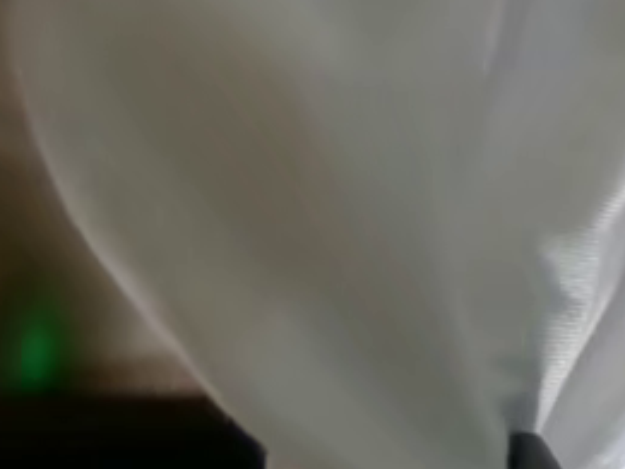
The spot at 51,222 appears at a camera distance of 0.218m.
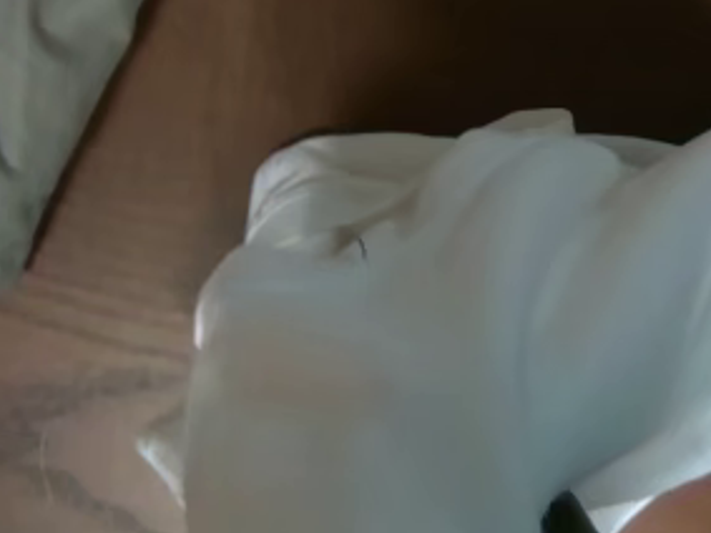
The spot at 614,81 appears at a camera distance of 0.300m.
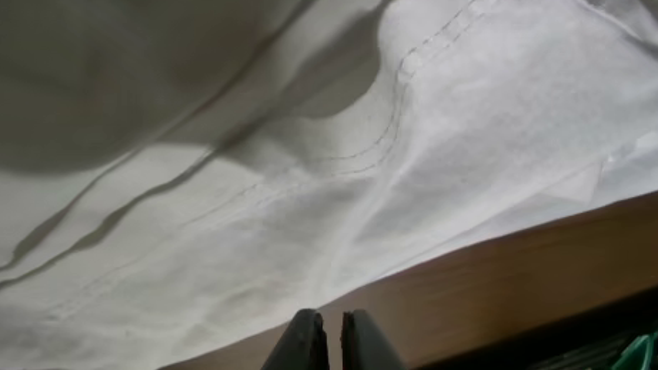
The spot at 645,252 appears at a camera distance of 0.298m.
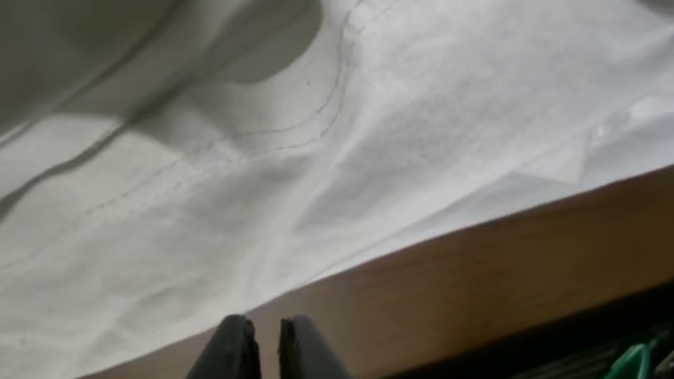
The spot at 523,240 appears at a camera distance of 0.267m.
